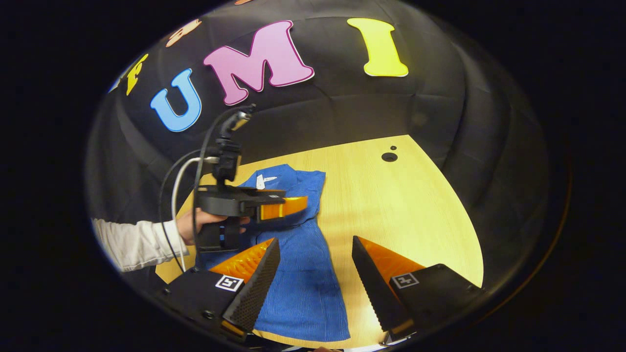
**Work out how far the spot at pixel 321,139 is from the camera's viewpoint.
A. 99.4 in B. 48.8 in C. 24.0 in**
C. 24.0 in

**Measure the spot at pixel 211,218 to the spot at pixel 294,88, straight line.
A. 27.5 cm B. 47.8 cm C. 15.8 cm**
B. 47.8 cm

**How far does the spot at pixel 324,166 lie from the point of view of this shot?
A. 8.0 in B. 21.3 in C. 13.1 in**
B. 21.3 in

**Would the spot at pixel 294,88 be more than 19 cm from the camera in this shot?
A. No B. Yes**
B. Yes

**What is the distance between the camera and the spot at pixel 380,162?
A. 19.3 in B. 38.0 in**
A. 19.3 in

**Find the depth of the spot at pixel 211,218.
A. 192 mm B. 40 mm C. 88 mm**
A. 192 mm

